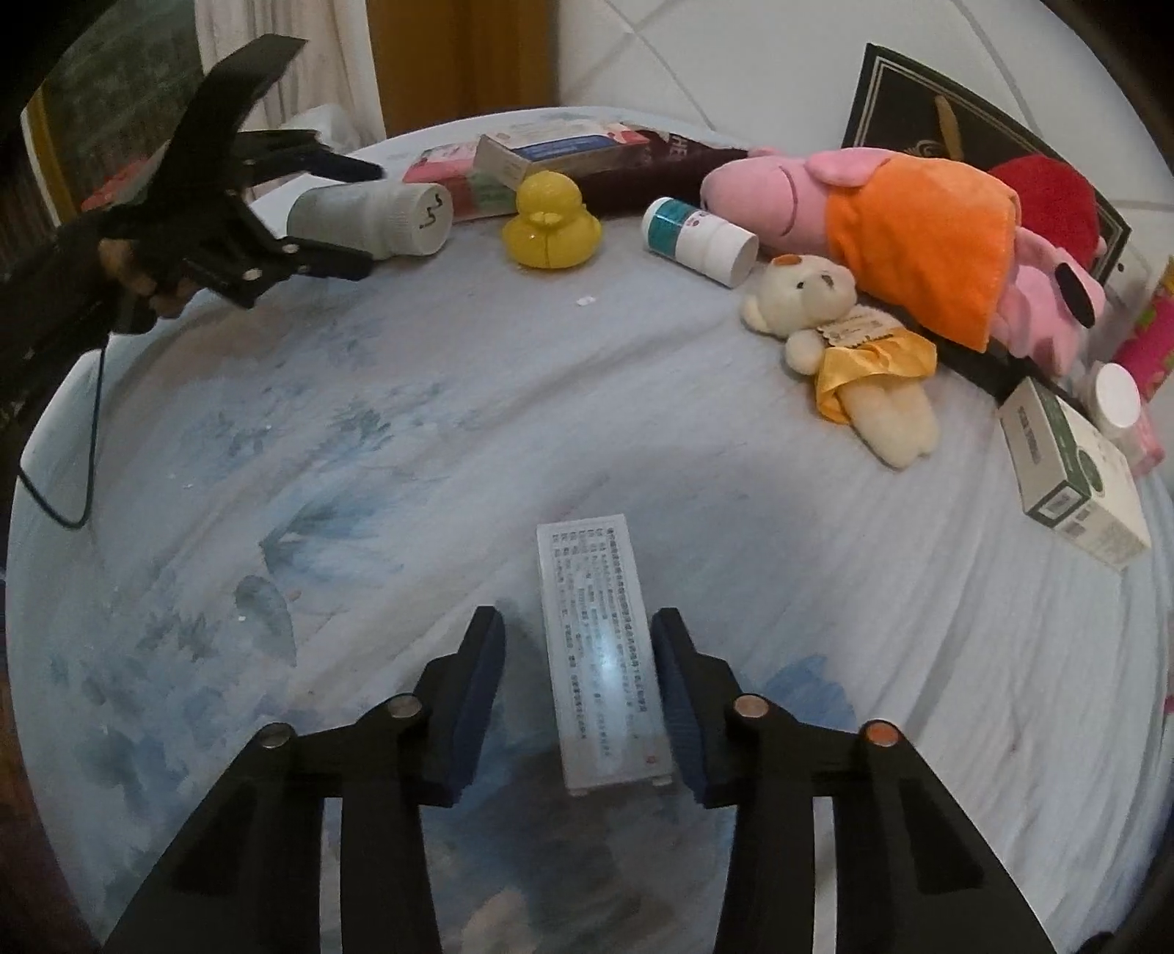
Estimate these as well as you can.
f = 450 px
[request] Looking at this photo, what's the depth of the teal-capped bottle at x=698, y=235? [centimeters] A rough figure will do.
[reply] 19 cm.
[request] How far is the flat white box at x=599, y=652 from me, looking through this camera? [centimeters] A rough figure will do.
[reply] 11 cm.
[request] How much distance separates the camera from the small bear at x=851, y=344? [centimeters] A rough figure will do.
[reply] 15 cm.
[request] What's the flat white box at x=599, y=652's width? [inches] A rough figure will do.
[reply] 1 in.
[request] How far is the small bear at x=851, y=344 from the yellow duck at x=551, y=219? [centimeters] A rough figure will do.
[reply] 15 cm.
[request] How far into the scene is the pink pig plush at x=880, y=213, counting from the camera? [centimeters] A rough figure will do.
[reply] 14 cm.
